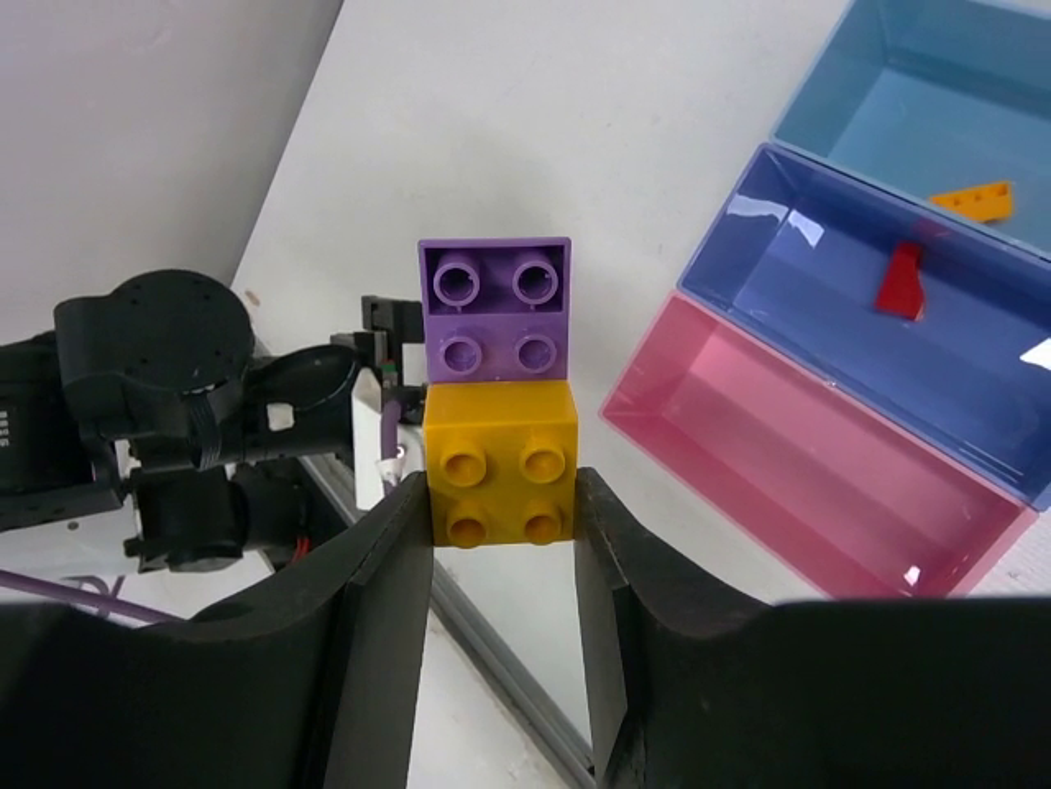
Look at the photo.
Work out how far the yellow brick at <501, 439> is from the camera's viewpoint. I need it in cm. 13.3 centimetres
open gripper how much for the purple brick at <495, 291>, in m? 0.031 metres
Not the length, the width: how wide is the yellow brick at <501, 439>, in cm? 3.1 centimetres
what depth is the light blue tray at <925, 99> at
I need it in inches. 12.0 inches
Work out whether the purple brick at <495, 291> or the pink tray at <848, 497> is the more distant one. the pink tray
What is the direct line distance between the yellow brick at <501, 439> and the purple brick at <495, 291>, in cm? 3.3 centimetres
